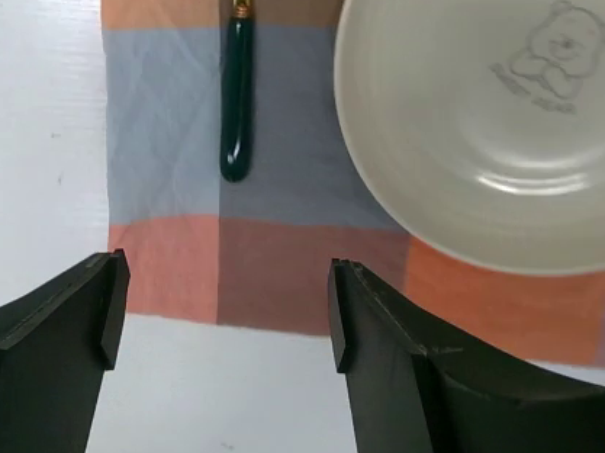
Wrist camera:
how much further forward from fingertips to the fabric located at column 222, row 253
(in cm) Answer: 10.1 centimeters along the approach axis.
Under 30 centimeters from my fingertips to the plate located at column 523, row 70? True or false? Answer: true
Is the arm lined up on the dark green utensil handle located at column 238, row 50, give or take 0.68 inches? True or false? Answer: false
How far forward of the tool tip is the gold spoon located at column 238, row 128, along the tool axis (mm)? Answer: 126 millimeters in the pointing direction.
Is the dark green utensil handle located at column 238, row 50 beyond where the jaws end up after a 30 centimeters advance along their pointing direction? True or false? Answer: false
